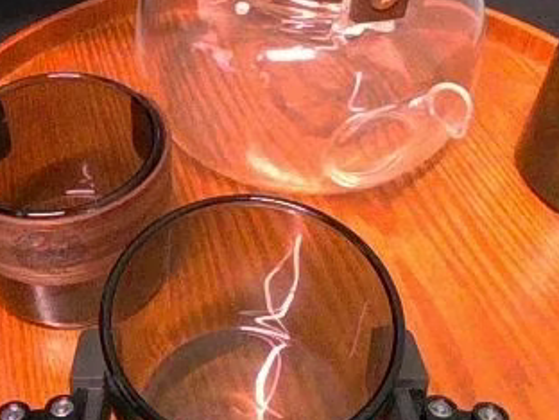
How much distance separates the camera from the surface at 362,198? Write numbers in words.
twenty-nine centimetres
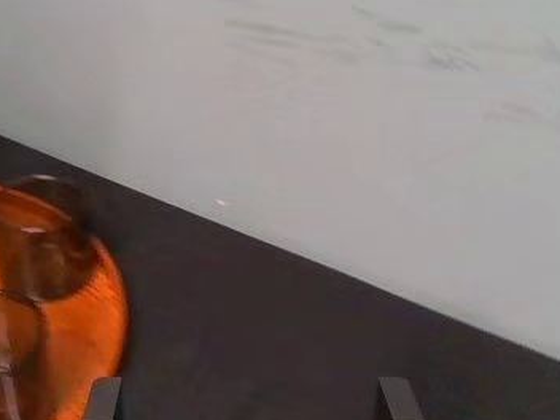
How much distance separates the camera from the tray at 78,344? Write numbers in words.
thirty-seven centimetres
